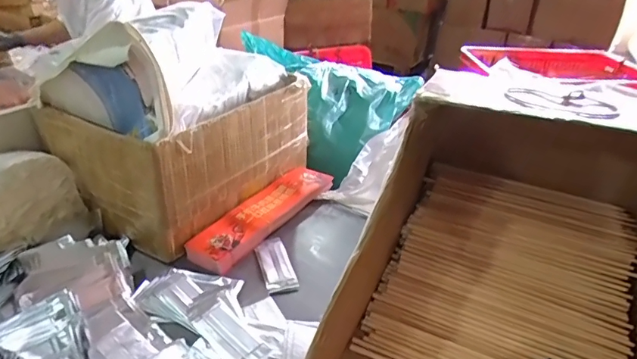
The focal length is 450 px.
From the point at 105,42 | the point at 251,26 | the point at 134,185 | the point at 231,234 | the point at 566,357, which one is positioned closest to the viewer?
the point at 566,357

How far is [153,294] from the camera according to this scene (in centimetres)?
63.9

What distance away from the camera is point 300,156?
96.4 cm

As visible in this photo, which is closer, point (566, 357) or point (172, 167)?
point (566, 357)

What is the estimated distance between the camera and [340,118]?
1.129 m

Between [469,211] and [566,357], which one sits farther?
[469,211]

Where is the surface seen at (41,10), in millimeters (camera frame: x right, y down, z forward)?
(-1216, -740, 1996)

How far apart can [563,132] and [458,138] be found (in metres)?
0.146

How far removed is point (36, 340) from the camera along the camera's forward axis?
0.547 metres

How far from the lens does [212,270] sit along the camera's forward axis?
2.354ft

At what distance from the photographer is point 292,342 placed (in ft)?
1.939

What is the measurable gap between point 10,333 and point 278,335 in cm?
32.6

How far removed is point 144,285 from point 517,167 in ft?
2.051

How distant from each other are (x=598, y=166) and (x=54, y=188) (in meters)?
0.881

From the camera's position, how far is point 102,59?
2.030 feet

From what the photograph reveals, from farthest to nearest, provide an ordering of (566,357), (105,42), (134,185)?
(134,185)
(105,42)
(566,357)

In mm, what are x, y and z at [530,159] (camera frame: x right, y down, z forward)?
(346, -33, 740)

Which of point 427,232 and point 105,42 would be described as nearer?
point 105,42

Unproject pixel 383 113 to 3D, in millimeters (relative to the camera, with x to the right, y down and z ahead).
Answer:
(170, -172, 1195)

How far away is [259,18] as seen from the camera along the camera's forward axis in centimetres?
210.2

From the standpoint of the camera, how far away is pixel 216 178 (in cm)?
76.3

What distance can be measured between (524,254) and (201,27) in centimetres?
71.6

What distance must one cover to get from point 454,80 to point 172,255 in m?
0.542
